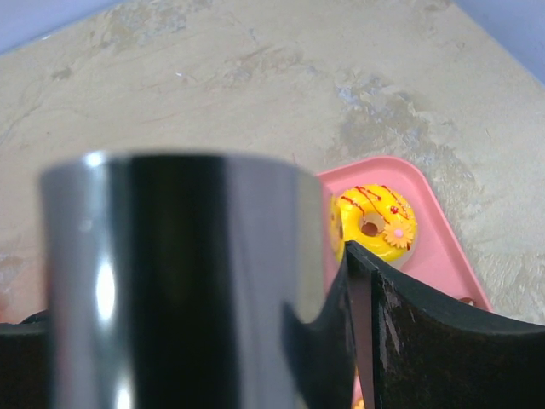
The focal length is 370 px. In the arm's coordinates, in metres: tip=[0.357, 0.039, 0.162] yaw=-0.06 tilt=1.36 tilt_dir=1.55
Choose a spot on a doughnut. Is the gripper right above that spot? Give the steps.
Doughnut: pixel (377, 213)
Spot straight below the gripper: (299, 315)
Offset right in the image ≈ 0.062 m
Offset up in the image ≈ 0.064 m
Image right, in the arm's axes = (cos(yaw), sin(yaw)) = (cos(-0.06), sin(-0.06)) = (0.998, -0.060)
Image up, in the arm's axes = (-sin(yaw), cos(yaw)) = (0.060, 0.998)
Move = offset right × image right + offset up × image up = 0.062 × (0.998, -0.060) + 0.064 × (0.060, 0.998) = (0.066, 0.060) m
Target = tip + move = (0.357, 0.039) + (0.066, 0.060) = (0.423, 0.099) m
Distance to move = √(0.066² + 0.060²) = 0.089 m
Lined up (within 0.02 m)? 0.089 ≥ 0.02, so no
